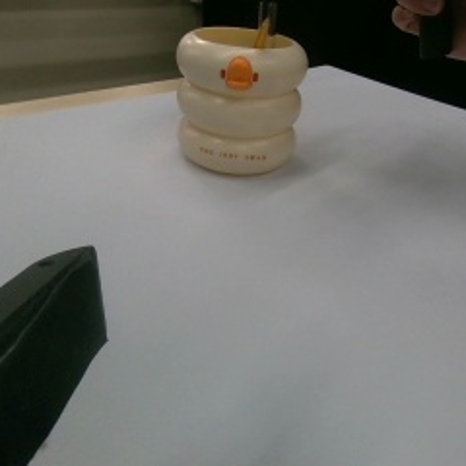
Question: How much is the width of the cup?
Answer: about 97 mm

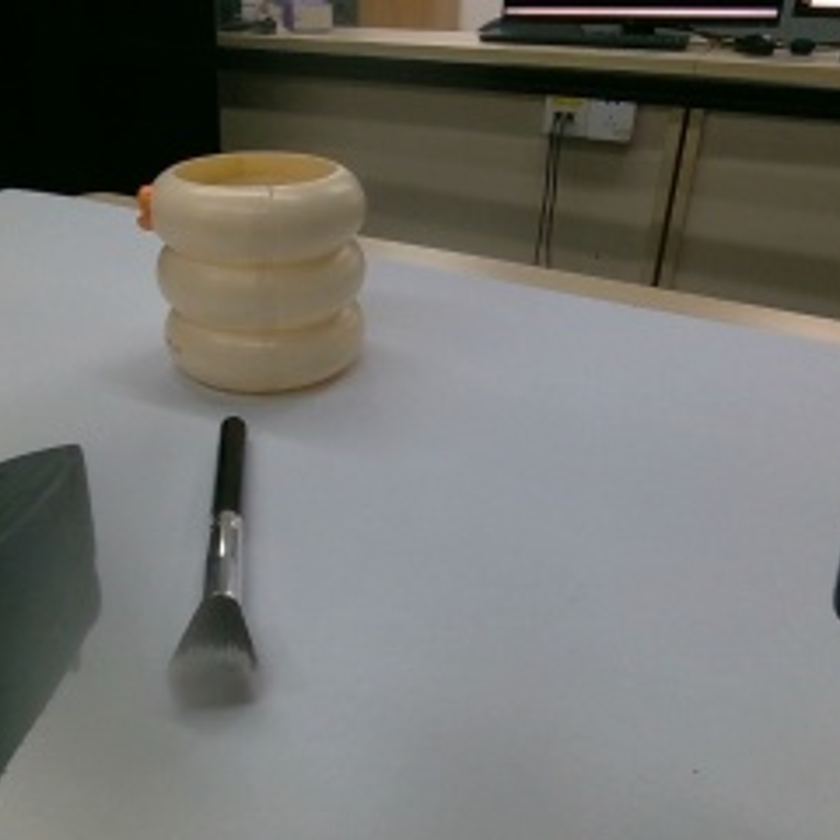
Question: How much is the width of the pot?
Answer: about 96 mm

